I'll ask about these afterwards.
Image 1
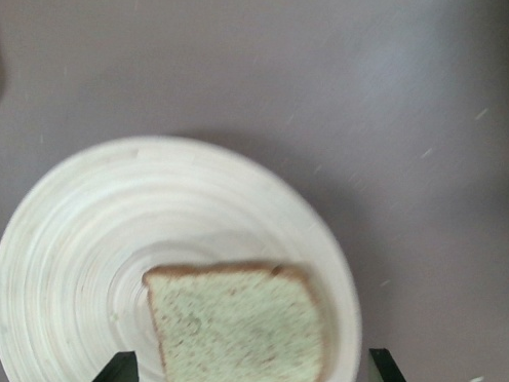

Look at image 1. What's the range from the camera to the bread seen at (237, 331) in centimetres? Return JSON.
{"result_cm": 30.6}
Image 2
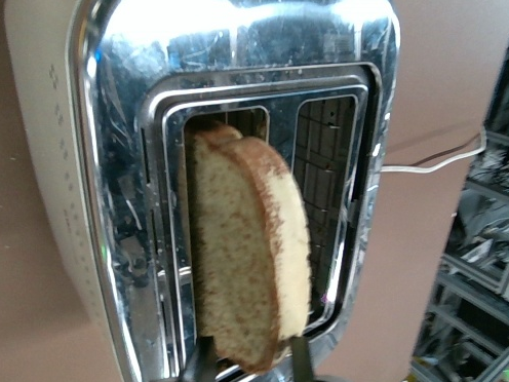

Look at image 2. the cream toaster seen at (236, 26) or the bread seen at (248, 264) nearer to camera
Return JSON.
{"result": "cream toaster"}
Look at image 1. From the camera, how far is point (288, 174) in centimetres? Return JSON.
{"result_cm": 31.9}
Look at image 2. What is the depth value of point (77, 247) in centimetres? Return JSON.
{"result_cm": 17.9}
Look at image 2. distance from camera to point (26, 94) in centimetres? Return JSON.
{"result_cm": 22.3}
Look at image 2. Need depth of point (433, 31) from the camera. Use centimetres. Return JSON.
{"result_cm": 47.5}
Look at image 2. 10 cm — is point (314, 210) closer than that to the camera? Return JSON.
{"result": false}
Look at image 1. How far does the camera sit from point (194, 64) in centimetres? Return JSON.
{"result_cm": 32.3}
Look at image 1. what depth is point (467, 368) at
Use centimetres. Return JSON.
{"result_cm": 30.7}
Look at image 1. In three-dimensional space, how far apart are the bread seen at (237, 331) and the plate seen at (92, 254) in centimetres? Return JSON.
{"result_cm": 14.0}
